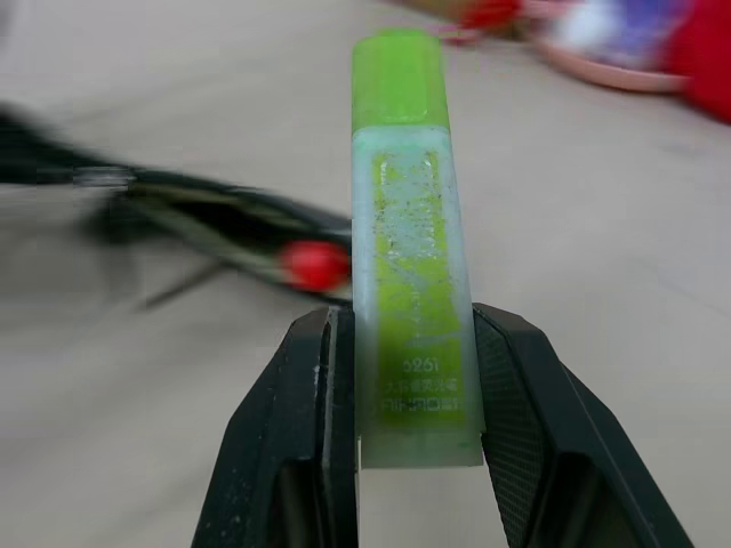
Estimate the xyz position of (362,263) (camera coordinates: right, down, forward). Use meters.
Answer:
(0.000, -0.002, 0.094)

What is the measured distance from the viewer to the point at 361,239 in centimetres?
9.7

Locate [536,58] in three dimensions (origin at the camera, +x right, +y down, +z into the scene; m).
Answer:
(0.182, -0.223, 0.462)

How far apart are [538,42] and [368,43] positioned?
1.393ft

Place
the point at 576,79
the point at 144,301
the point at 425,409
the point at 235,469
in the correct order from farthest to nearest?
1. the point at 576,79
2. the point at 144,301
3. the point at 425,409
4. the point at 235,469

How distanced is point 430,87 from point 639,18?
0.448 meters

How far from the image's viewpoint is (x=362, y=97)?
113 mm

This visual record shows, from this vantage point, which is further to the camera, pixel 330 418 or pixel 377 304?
pixel 377 304

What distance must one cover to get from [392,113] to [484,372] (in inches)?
2.55

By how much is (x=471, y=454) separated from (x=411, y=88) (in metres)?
0.085

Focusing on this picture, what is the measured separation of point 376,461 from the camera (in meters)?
0.081

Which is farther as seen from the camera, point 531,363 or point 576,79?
point 576,79

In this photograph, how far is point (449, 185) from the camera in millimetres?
101

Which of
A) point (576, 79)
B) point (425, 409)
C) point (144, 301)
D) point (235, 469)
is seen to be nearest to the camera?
point (235, 469)

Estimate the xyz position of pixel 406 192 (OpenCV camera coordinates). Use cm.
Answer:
(1.0, -1.8, 9.9)

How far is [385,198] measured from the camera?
9.9cm

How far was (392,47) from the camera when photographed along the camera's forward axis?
11.8 centimetres

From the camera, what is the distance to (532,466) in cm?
6.2

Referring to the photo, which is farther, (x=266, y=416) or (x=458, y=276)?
(x=458, y=276)

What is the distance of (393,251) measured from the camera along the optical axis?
9.3cm

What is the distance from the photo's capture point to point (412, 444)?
7.9cm

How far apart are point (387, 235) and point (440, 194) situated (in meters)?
0.015
